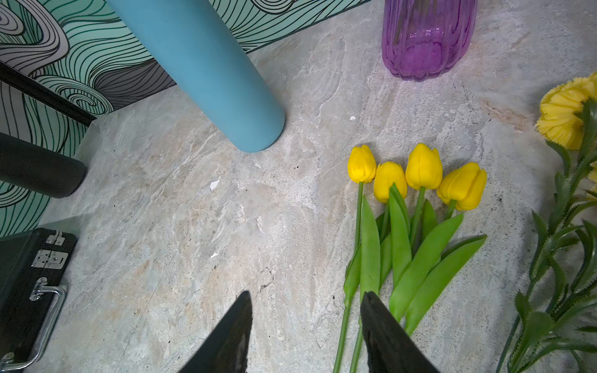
If air were blown at the purple vase from the photo's middle outward, which way would the purple vase be pushed, left or right?
right
To find the purple vase in a copy of this photo rotated 180 degrees, should you look on the right or left?
left
